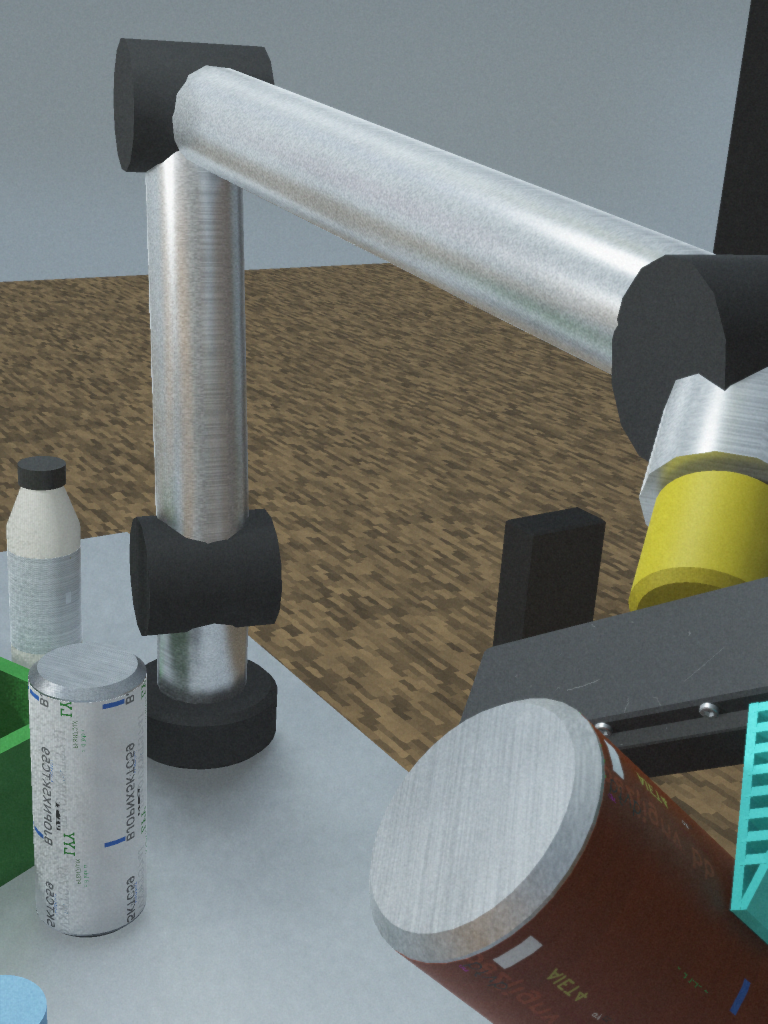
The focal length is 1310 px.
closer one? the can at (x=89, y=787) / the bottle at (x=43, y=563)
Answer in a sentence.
Comparing the can at (x=89, y=787) and the bottle at (x=43, y=563), the smaller distance from the camera belongs to the can.
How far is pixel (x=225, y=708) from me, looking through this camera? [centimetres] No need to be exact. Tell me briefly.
Looking through the camera, pixel (x=225, y=708) is about 77 centimetres away.
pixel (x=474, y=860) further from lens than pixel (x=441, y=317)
No.
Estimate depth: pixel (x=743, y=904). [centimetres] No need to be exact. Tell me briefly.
The z-distance from the camera to pixel (x=743, y=904) is 29 centimetres.
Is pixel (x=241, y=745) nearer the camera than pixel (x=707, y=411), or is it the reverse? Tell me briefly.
Depth-wise, of pixel (x=241, y=745) and pixel (x=707, y=411), the nearer is pixel (x=707, y=411).
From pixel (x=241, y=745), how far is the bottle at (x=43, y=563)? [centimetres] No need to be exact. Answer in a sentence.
The estimated distance from the bottle at (x=43, y=563) to pixel (x=241, y=745) is 18 centimetres.
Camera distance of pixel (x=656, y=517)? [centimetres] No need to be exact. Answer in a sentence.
From the viewpoint of this photo, pixel (x=656, y=517) is 39 centimetres away.
